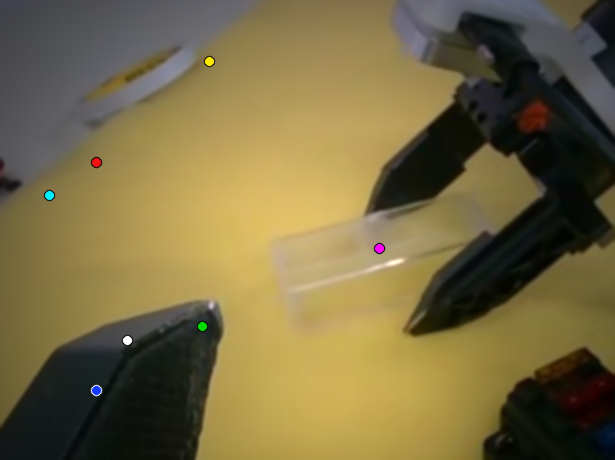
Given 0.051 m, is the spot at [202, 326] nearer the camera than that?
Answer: no
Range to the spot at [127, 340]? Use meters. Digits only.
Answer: 0.081
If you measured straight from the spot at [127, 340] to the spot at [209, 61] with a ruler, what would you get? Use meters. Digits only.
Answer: 0.510
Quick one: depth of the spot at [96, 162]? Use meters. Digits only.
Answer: 0.474
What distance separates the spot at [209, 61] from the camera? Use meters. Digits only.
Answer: 0.571
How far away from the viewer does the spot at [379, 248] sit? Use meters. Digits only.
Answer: 0.340
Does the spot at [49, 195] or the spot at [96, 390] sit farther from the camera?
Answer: spot at [49, 195]
